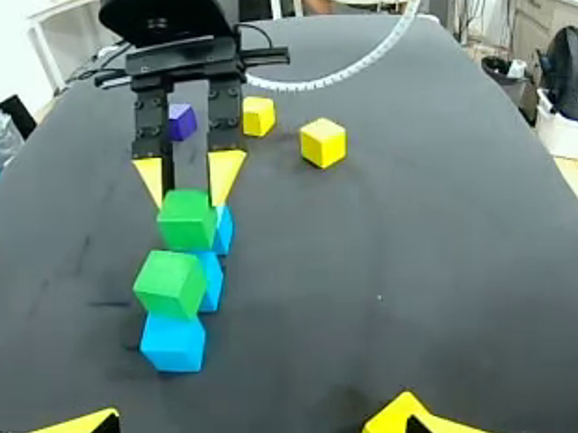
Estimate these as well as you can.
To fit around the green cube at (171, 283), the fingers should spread 1.5 inches.
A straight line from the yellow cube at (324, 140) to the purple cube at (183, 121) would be 6.4 inches long.
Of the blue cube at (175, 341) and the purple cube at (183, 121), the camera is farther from the purple cube.
